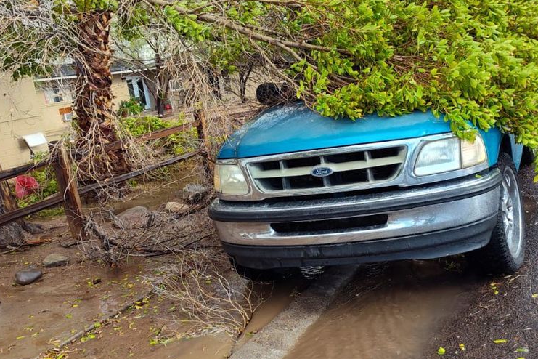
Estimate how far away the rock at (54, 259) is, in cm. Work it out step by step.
Edge pixels: (41, 263), (68, 259)
True size ~ 28.3 cm
Size in pixels = sqrt((68 - 41)**2 + (263 - 259)**2) = 27 px
Focal length ~ 590 px
Depth = focal length * true size / size in pixels = 590 * 28.3 / 27 = 618.4 cm
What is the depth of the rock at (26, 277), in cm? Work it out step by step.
Edge pixels: (13, 279), (43, 274)
True size ~ 29.3 cm
Size in pixels = sqrt((43 - 13)**2 + (279 - 274)**2) = 30 px
Depth = focal length * true size / size in pixels = 590 * 29.3 / 30 = 576.2 cm
